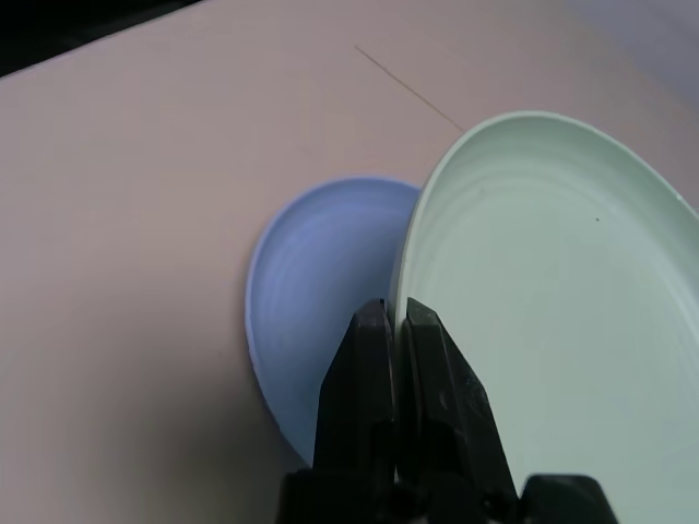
Measured point to point, the surface at (212,88) and the surface at (315,93) are 83 mm apart.
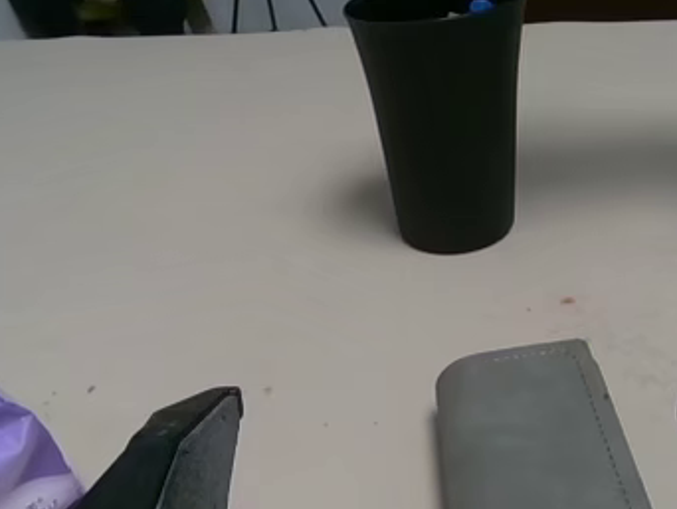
Measured point to point, the surface at (266,339) and the surface at (383,341) are 54 mm apart.
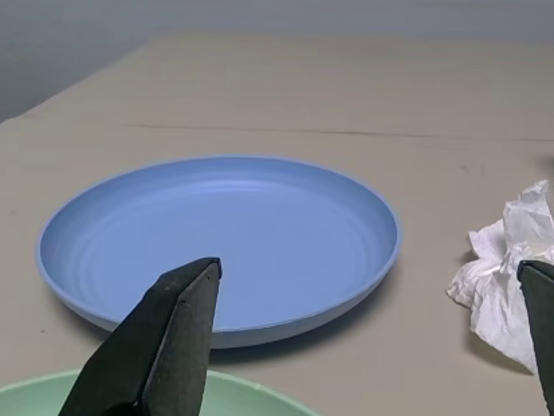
Measured point to point, the surface at (8,271) and the surface at (16,322) are 51 mm apart.
